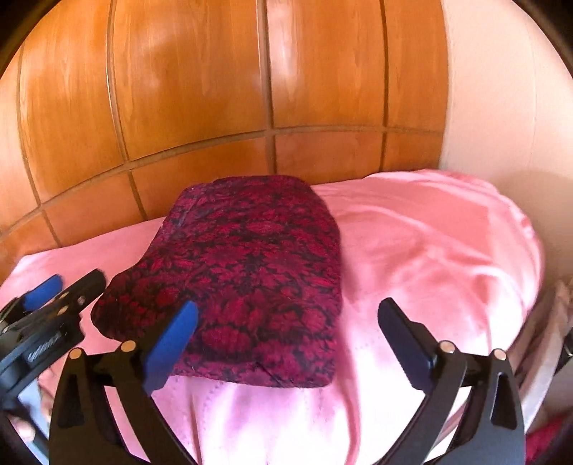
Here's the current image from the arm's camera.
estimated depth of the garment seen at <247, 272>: 6.5 in.
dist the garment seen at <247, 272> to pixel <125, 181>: 24.1 in.
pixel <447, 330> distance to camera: 7.9 in.
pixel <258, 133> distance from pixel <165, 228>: 18.4 in.
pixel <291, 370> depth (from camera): 5.3 in.
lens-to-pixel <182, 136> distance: 20.5 in.
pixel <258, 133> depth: 23.1 in.
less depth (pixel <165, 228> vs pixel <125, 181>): Pixel <165, 228>.
